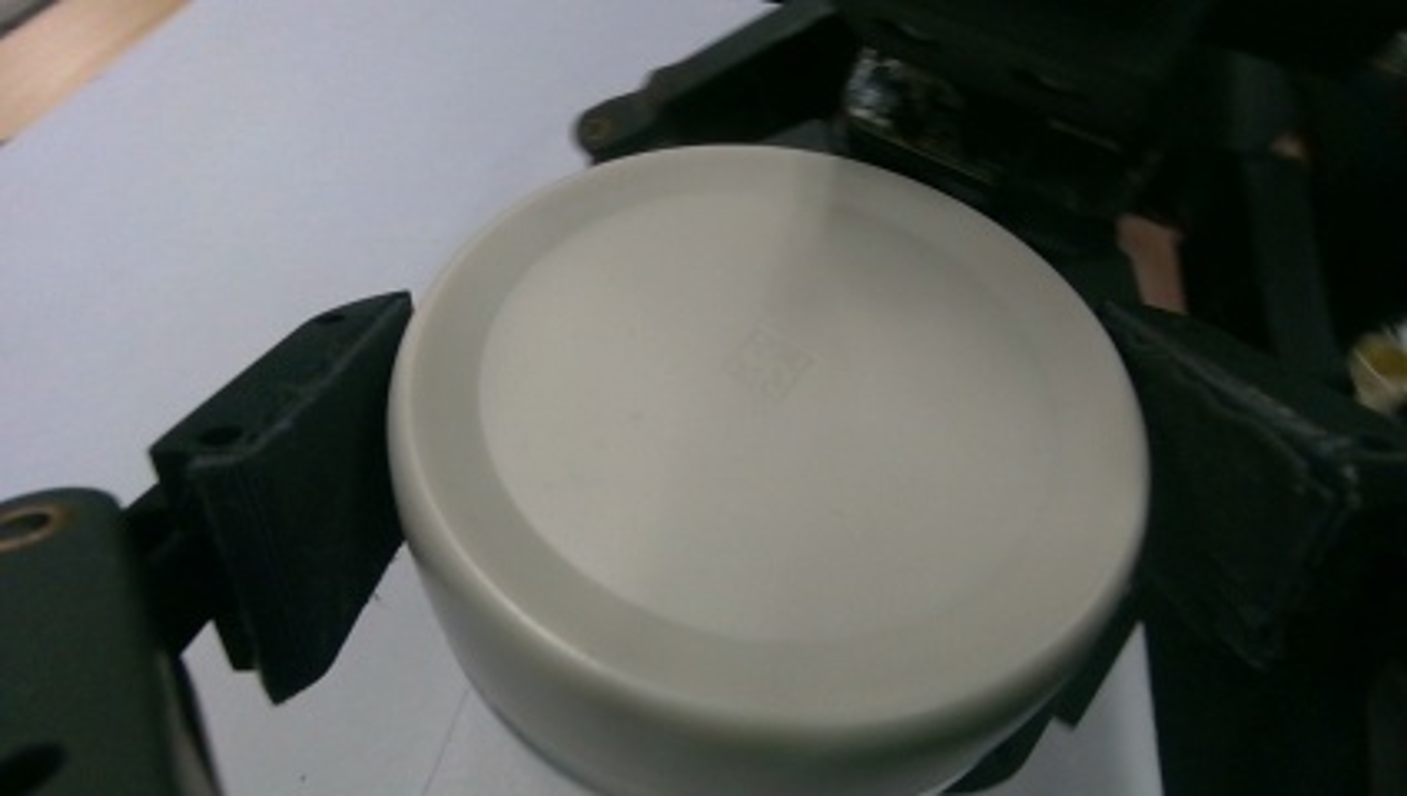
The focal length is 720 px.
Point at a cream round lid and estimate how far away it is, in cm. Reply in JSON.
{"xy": [768, 456], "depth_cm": 7.4}
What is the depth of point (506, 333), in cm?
8.1
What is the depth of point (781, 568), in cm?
6.7
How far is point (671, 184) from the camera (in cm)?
9.5
